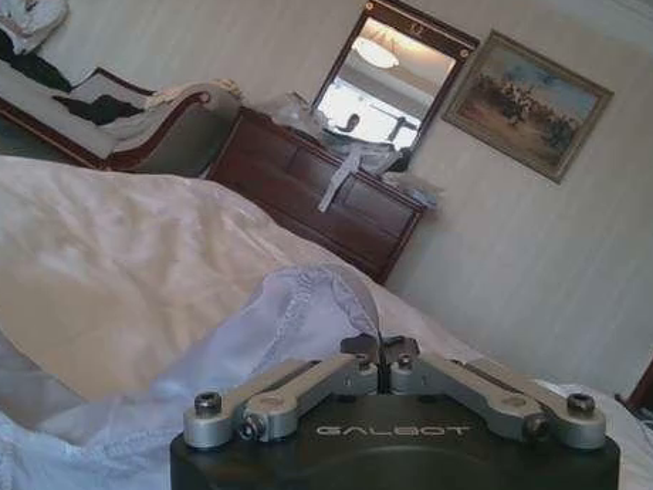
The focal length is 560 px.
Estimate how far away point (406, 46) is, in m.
3.411
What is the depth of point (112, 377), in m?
0.450
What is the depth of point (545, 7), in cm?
333.4
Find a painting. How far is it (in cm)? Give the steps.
Location: (518, 101)
Opposite edges: (469, 73), (585, 138)
Size in the image = √((585 - 469)² + (138 - 73)²) = 133 px
Physical size ≈ 79.5 cm
Distance = focal length × physical size / size in the image = 560 × 79.5 / 133 = 334.7 cm
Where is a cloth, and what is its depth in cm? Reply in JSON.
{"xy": [36, 14], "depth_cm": 361.3}
